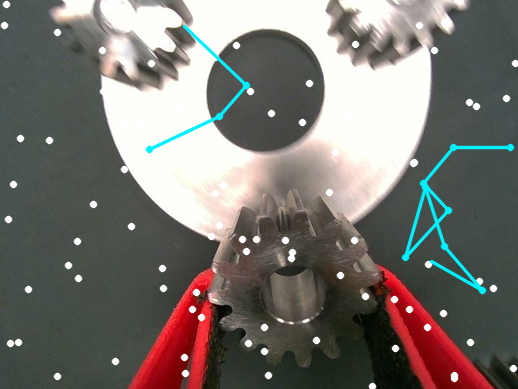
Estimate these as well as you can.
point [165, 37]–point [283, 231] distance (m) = 0.079
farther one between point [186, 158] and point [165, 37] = point [186, 158]
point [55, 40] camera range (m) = 0.137
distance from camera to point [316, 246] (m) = 0.071
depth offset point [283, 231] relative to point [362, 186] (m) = -0.069
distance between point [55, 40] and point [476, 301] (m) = 0.239
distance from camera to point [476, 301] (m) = 0.159
